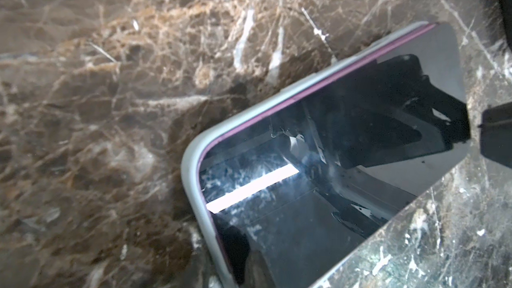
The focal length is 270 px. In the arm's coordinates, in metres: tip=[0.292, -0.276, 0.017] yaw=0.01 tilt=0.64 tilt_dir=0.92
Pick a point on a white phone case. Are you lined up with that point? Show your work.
White phone case: at (192, 173)
Going straight down, the gripper lands at: (223, 269)
Offset right in the picture ~ -0.013 m
Offset up in the picture ~ 0.033 m
Picture right, in the arm's axes = (cos(yaw), sin(yaw)) = (cos(0.01), sin(0.01)) = (1.000, 0.010)
Picture up, in the arm's axes = (-sin(yaw), cos(yaw)) = (-0.010, 1.000)
Move = offset right * picture right + offset up * picture up = -0.013 * (1.000, 0.010) + 0.033 * (-0.010, 1.000) = (-0.013, 0.033) m
Target = tip + move = (0.292, -0.276) + (-0.013, 0.033) = (0.279, -0.243) m
Distance to move = sqrt((-0.013)**2 + 0.033**2) = 0.035 m
Lined up (within 0.02 m)? 0.035 >= 0.02, so no
